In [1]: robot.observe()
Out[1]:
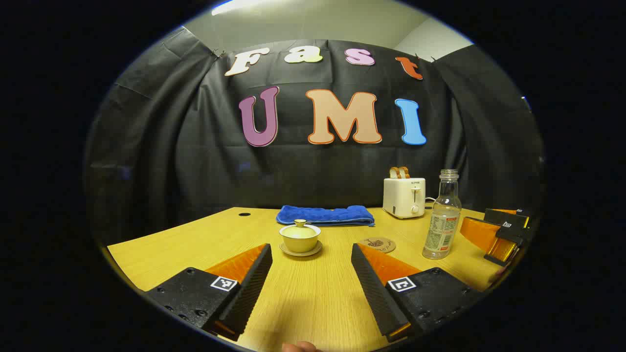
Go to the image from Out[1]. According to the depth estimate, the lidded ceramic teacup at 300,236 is 27.0 cm from the camera.
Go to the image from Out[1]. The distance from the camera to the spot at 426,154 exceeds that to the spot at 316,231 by 33.1 cm.
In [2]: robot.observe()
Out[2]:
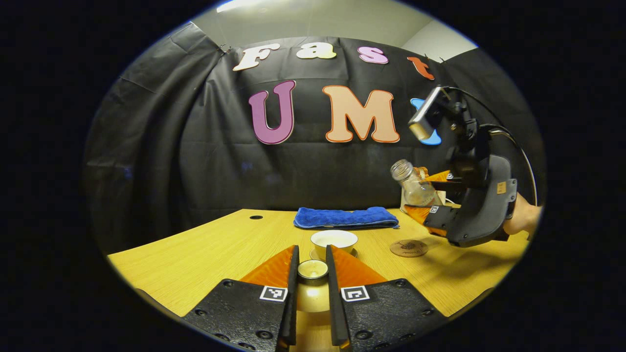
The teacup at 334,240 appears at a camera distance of 26.4 cm.
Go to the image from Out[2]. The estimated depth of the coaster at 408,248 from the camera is 25.8 cm.
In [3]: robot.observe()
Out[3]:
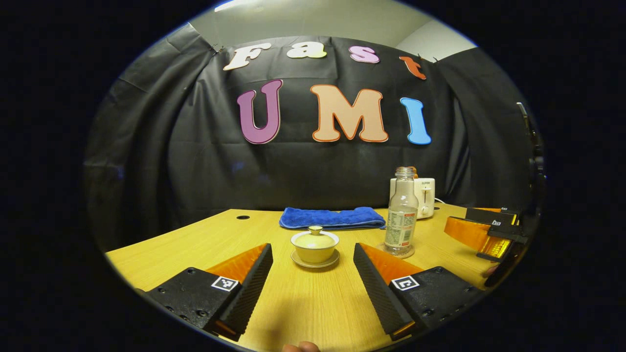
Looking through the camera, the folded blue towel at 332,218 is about 42.6 cm away.
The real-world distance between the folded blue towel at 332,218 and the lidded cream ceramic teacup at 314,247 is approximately 21.2 cm.
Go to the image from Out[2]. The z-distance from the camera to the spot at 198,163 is 57.2 cm.
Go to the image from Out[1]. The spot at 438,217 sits 19.5 cm from the camera.
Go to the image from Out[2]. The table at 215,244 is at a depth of 29.4 cm.
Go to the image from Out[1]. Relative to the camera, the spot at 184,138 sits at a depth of 56.3 cm.
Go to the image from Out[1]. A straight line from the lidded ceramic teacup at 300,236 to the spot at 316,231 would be 3.8 cm long.
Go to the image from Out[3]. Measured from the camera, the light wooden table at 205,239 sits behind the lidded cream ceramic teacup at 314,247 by 8.3 cm.
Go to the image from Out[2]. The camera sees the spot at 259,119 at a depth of 63.0 cm.
